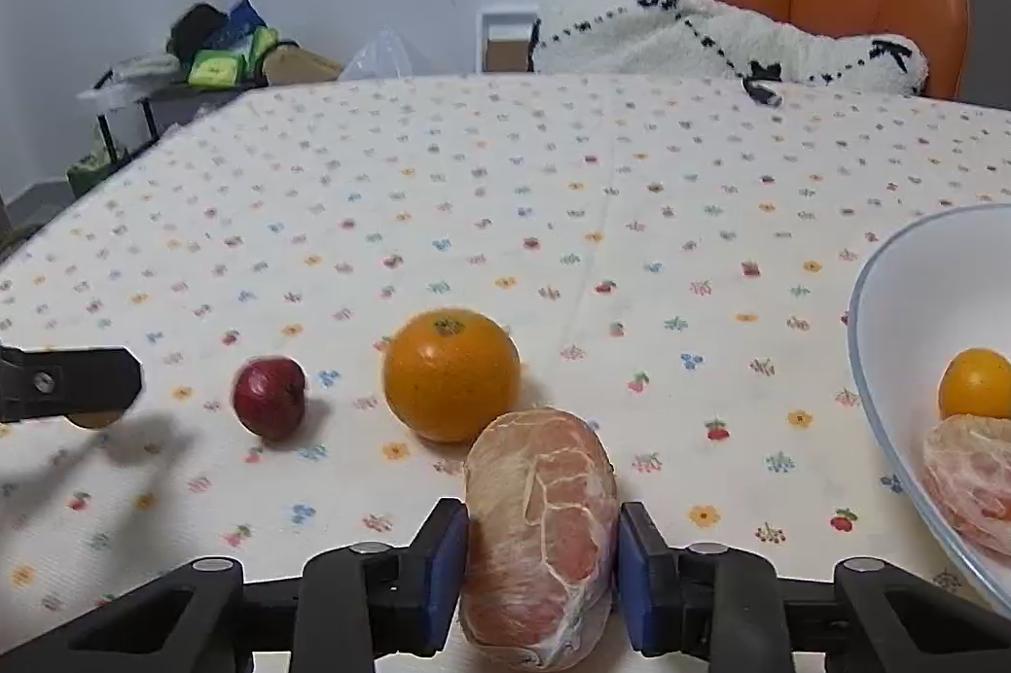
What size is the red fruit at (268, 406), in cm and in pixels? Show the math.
Real size ≈ 2.5 cm
Edges: (268, 358), (268, 441)
Apparent size = 441 − 358 = 83 px
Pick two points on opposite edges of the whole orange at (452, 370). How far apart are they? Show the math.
Real size ≈ 3.8 cm
Edges: (396, 416), (503, 330)
Apparent size = √((503 − 396)² + (416 − 330)²) = 137 px
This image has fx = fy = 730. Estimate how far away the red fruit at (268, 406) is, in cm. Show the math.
Depth = focal length × real size / apparent size = 730 × 2.5 / 83 = 22.0 cm
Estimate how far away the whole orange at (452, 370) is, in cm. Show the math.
Depth = focal length × real size / apparent size = 730 × 3.8 / 137 = 20.2 cm
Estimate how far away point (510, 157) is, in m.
0.370
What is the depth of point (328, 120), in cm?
44.4
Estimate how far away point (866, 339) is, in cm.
17.4
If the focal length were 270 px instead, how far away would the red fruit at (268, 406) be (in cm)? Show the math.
Depth = focal length × real size / apparent size = 270 × 2.5 / 83 = 8.1 cm
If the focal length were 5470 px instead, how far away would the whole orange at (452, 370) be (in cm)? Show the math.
Depth = focal length × real size / apparent size = 5470 × 3.8 / 137 = 151.7 cm
